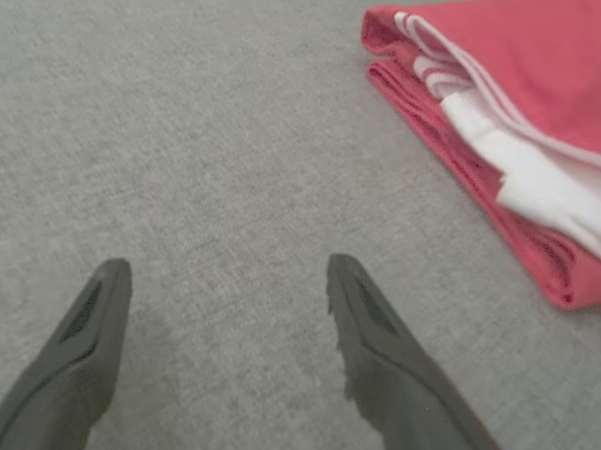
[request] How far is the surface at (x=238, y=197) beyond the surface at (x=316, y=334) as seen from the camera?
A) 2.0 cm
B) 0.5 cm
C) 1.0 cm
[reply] A) 2.0 cm
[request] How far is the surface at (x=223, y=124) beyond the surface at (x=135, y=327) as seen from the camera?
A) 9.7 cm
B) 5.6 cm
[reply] B) 5.6 cm
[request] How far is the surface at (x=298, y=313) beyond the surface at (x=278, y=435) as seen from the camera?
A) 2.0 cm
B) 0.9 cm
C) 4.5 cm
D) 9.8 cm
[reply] A) 2.0 cm
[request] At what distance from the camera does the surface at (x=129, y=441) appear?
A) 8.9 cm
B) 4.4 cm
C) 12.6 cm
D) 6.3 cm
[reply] A) 8.9 cm
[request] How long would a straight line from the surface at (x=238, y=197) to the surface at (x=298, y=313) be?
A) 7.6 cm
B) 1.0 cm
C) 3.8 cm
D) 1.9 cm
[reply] C) 3.8 cm
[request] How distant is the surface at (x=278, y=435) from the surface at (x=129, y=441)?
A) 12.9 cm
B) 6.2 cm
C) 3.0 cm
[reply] C) 3.0 cm
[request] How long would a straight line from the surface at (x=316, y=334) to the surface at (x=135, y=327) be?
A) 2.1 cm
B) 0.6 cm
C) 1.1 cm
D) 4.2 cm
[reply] D) 4.2 cm
